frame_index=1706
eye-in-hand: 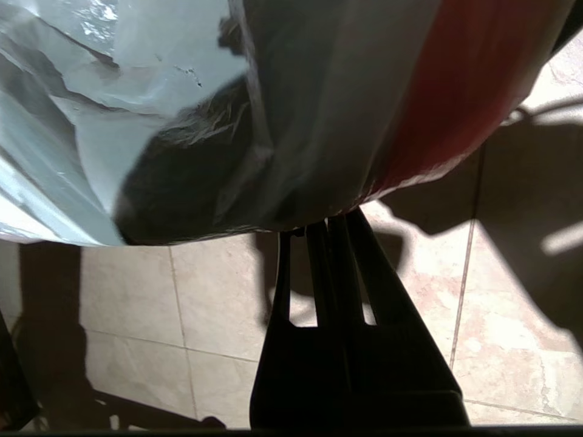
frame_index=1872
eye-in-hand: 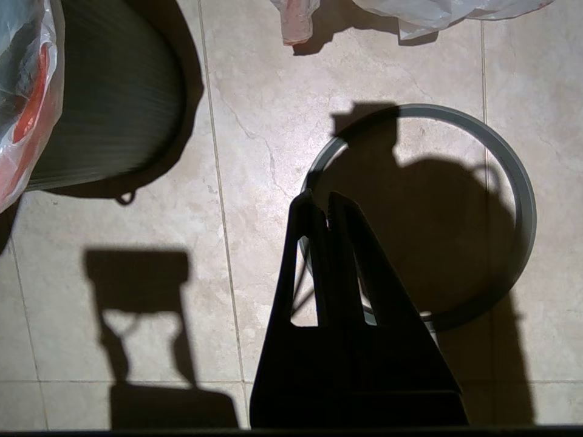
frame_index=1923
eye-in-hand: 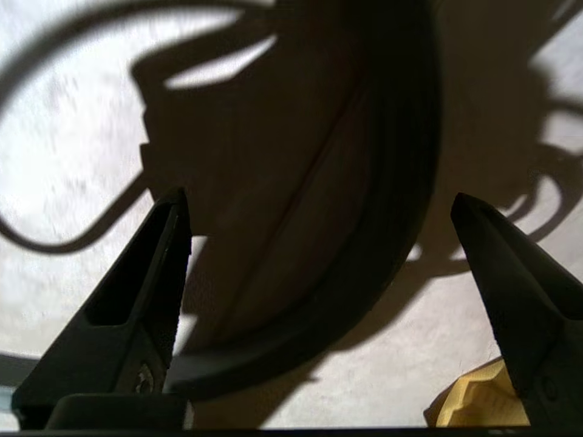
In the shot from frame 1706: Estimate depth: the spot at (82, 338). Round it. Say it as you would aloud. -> Fifty-four centimetres.
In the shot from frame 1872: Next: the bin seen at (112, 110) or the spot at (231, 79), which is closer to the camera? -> The bin seen at (112, 110).
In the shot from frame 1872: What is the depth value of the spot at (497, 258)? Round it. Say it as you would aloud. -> Forty-three centimetres.
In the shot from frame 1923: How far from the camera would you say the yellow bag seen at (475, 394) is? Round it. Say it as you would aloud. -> Twenty-three centimetres.
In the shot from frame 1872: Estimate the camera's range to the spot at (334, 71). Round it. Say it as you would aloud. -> Forty-four centimetres.
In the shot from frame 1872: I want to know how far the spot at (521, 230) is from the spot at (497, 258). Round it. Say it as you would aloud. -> Four centimetres.
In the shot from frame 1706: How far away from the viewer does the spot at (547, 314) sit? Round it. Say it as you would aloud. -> Thirty-four centimetres.
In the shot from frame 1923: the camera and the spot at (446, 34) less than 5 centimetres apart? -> No.
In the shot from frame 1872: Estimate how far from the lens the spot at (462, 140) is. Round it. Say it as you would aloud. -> Forty-two centimetres.
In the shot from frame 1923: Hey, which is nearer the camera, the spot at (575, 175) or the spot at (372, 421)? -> The spot at (575, 175).
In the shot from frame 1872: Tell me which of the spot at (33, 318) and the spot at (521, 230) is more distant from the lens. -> The spot at (33, 318).
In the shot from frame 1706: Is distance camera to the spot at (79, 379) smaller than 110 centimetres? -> Yes.
